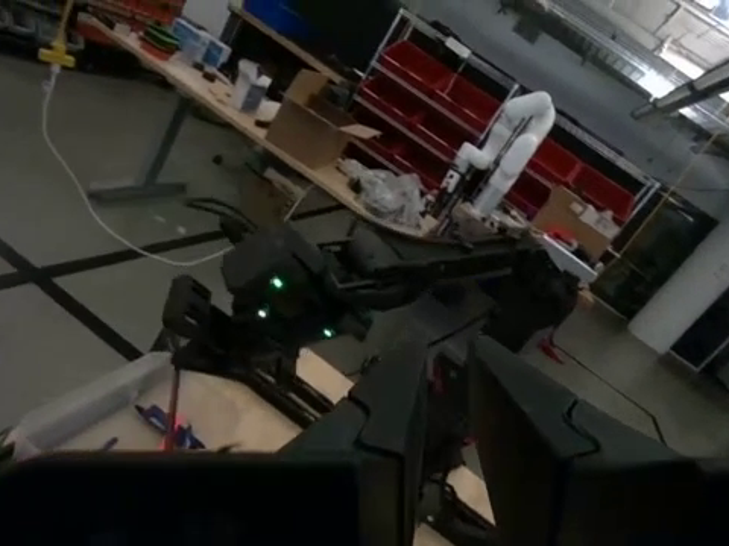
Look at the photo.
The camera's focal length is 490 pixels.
Q: Which is further off, point x=650, y=73 or point x=266, y=134?
(A) point x=266, y=134
(B) point x=650, y=73
A: B
Q: In this photo, does point x=143, y=214 lie less than 20 feet from the point the shot was taken from?
(A) Yes
(B) No
A: A
Q: Point x=427, y=79 or point x=418, y=376, farther from camera?
(A) point x=427, y=79
(B) point x=418, y=376
A: A
Q: Tell me the distance from the viewpoint to point x=123, y=81.
(A) 5 feet
(B) 26 feet
(C) 8 feet
(D) 15 feet
A: D
